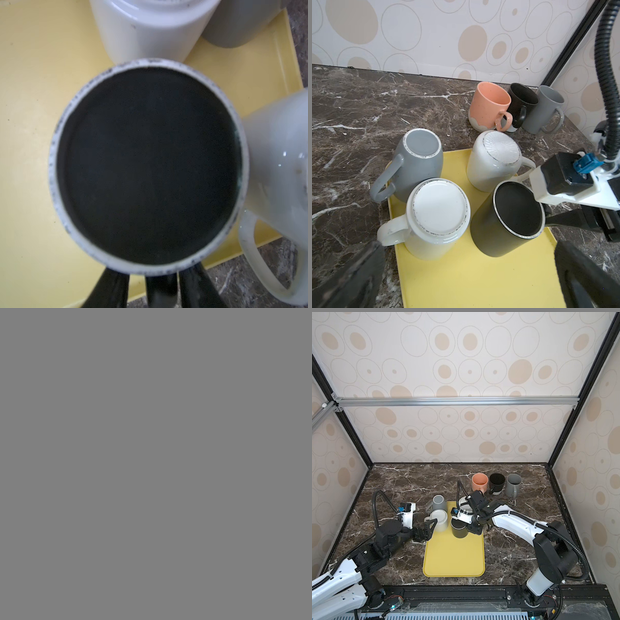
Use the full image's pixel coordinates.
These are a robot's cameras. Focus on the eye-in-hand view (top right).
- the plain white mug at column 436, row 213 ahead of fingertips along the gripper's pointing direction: 9.6 cm
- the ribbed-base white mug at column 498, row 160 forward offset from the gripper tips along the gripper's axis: 19.1 cm
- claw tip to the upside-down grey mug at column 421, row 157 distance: 15.2 cm
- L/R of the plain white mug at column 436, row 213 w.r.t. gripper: left
